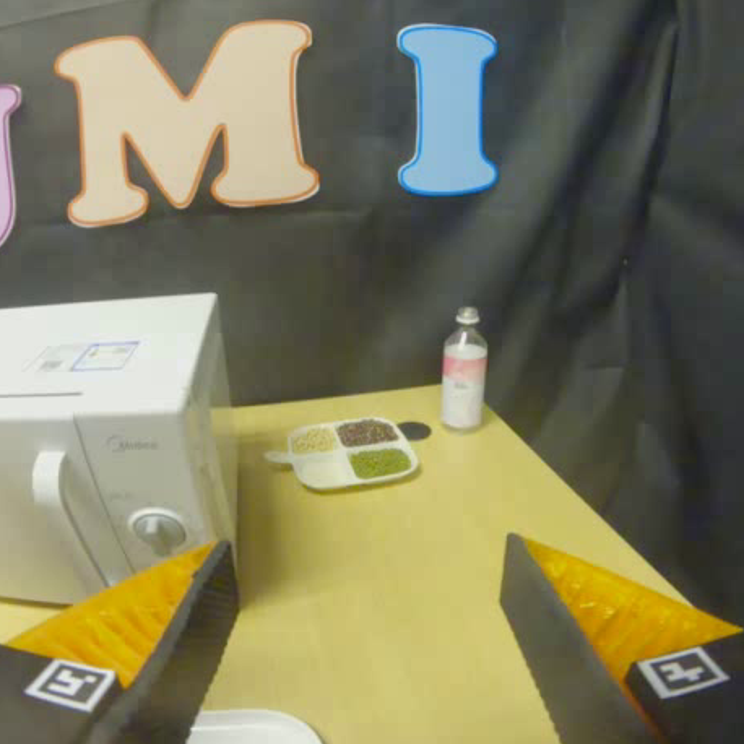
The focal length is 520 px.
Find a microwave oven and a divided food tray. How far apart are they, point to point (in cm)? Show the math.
Microwave oven: at (80, 387), depth ~ 34.2 cm
Divided food tray: at (340, 452), depth ~ 66.1 cm
Gap across the image ~ 22.4 cm
Depth gap = 66.1 - 34.2 = 31.9 cm
Total distance = sqrt(gap across the image**2 + depth gap**2) = sqrt(22.4**2 + 31.9**2) = 39.0 cm
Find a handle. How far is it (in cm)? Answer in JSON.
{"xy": [52, 460], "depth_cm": 30.8}
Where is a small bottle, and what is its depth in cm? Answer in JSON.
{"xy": [463, 382], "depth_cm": 70.0}
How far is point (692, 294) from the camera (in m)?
0.735
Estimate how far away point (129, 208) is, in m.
0.669
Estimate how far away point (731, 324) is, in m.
0.664
